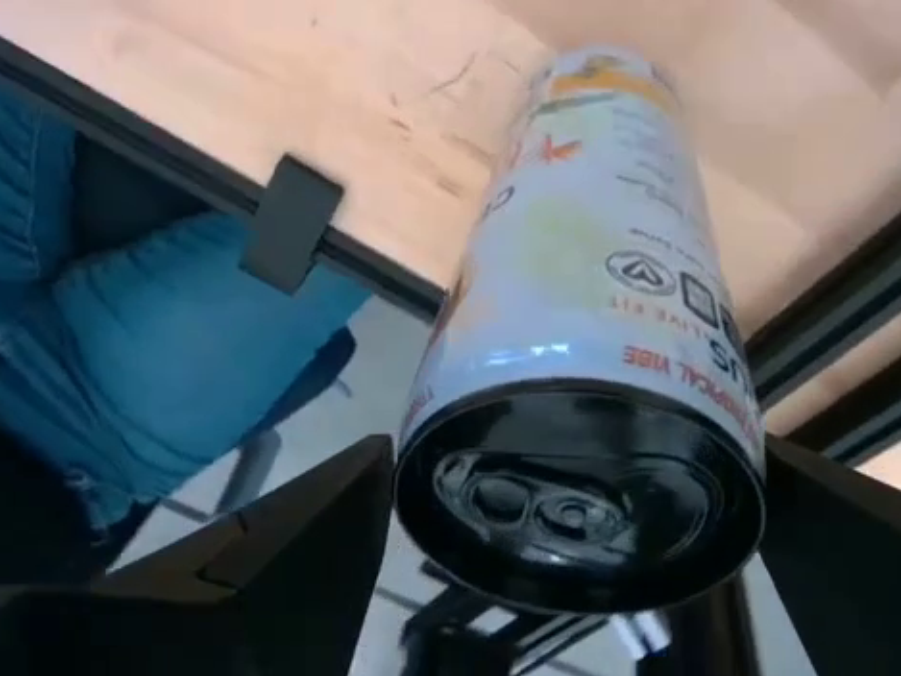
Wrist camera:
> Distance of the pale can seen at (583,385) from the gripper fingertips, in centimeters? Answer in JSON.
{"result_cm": 2.7}
